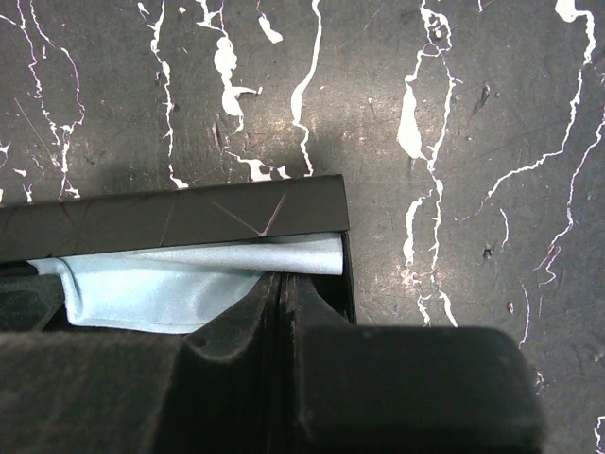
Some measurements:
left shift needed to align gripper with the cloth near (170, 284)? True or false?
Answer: true
